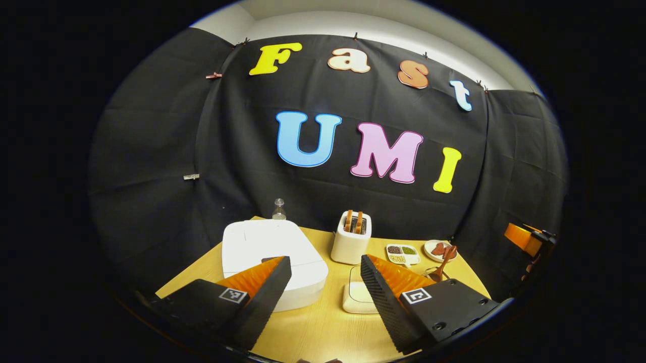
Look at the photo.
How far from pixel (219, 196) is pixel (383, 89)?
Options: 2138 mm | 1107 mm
1107 mm
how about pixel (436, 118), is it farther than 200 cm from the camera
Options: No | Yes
No
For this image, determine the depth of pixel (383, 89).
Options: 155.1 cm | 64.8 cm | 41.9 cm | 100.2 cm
64.8 cm
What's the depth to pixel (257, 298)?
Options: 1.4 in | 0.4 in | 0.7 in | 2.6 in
2.6 in
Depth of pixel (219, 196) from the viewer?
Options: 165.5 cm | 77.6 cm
77.6 cm
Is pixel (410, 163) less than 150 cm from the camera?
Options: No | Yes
Yes
